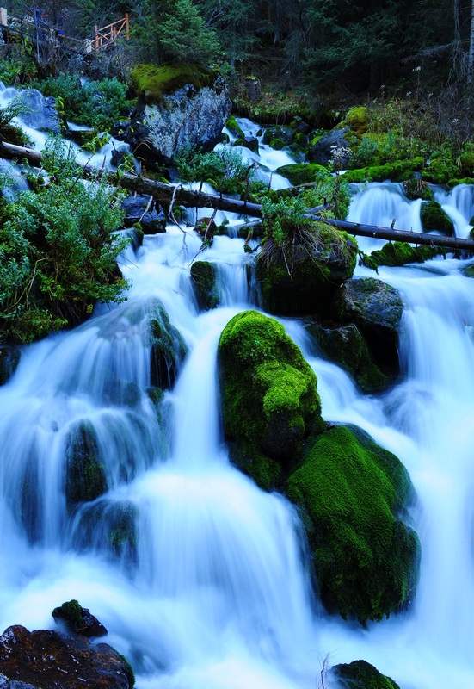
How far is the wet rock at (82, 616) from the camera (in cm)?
315.4
